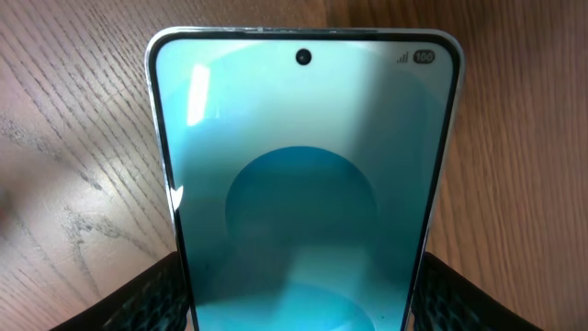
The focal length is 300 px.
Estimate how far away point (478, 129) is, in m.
0.23
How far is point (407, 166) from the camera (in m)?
0.07
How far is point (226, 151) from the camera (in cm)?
7.3
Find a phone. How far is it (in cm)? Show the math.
Pixel: (303, 114)
Endpoints: (165, 179), (437, 179)
Size in pixels = 437 − 165 = 272 px
Actual size ≈ 6.9 cm
Depth = focal length × actual size / size in pixels = 300 × 6.9 / 272 = 7.6 cm
